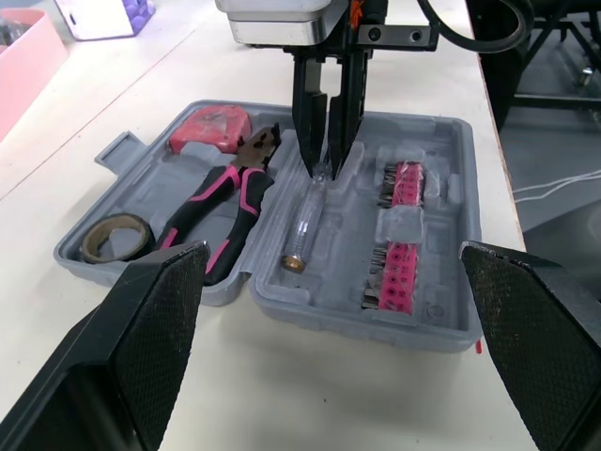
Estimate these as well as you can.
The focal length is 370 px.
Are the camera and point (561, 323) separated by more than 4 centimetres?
Yes

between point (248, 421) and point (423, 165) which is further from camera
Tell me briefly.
Point (423, 165) lies farther out.

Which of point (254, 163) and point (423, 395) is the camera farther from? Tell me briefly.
Point (254, 163), by depth.

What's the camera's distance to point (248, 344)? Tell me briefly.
Looks like 19.0 centimetres.

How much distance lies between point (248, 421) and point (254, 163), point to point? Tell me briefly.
That's roughly 17.5 centimetres.

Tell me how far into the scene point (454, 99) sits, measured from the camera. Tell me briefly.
Roughly 35.6 centimetres from the viewpoint.

